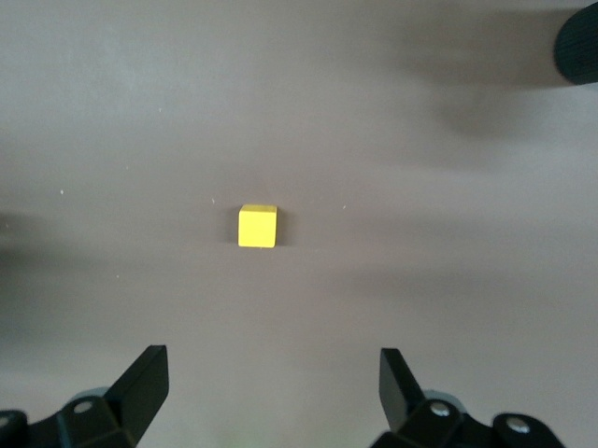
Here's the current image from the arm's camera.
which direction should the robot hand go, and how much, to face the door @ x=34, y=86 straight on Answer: I can't tell, because I don't see any door.
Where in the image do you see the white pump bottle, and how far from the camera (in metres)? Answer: There isn't a white pump bottle in this view.
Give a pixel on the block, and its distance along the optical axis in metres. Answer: x=257, y=227, 0.483 m
